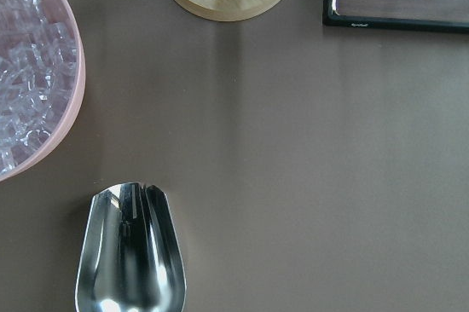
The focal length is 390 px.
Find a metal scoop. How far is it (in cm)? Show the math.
Location: (130, 277)
Edges: (80, 266), (185, 285)
Apparent span = √((185 - 80)² + (285 - 266)²) = 107 px
True span ≈ 9.6 cm
Depth = focal length · true span / apparent span = 390 · 9.6 / 107 = 35.0 cm
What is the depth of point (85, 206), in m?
0.388
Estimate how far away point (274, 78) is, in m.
0.394
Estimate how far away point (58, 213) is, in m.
0.388
